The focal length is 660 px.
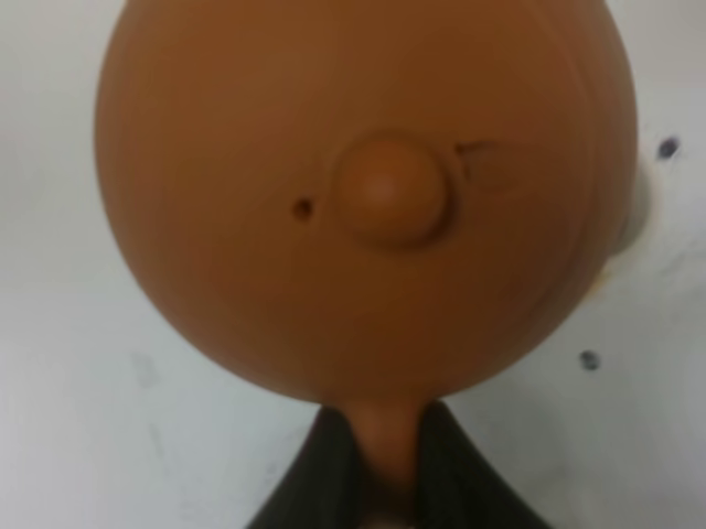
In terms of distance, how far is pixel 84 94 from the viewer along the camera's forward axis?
0.23 meters

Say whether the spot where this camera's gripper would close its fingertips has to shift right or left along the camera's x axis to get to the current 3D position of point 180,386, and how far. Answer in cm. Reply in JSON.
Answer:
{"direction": "left", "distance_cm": 6.2}

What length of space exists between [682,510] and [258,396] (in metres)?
0.16

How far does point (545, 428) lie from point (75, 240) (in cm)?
17.9

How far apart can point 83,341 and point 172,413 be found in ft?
0.12

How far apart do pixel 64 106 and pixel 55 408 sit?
0.10 metres

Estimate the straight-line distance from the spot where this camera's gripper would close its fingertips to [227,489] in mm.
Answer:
119

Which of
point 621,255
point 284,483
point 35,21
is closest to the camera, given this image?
point 284,483

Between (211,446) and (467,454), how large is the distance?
14.4cm

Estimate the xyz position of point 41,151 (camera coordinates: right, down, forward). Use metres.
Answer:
(-0.105, -0.039, 0.228)

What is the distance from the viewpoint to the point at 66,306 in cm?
22.1

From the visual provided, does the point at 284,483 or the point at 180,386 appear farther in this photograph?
the point at 180,386

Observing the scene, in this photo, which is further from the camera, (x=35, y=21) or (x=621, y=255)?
(x=621, y=255)

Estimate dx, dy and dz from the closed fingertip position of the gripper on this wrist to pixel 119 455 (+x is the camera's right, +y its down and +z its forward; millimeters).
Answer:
(-79, 30, 96)

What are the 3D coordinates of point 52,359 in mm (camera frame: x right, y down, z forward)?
(-97, 30, 217)

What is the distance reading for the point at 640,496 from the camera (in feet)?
0.81

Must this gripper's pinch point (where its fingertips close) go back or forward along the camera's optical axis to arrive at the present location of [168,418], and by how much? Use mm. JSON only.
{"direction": "forward", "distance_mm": 101}

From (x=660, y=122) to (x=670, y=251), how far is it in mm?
54

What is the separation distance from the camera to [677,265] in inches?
10.55

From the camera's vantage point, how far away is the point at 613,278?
0.857ft

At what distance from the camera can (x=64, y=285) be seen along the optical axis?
222 millimetres

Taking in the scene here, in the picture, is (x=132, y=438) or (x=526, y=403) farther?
(x=526, y=403)

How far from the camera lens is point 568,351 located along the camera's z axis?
9.93 inches

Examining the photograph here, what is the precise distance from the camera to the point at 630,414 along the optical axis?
25.3 centimetres

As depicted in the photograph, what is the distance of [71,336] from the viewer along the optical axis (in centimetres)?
22.0

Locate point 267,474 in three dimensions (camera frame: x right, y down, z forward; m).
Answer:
(-0.028, 0.069, 0.224)

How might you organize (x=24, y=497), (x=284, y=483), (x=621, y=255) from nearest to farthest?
(x=284, y=483) → (x=24, y=497) → (x=621, y=255)
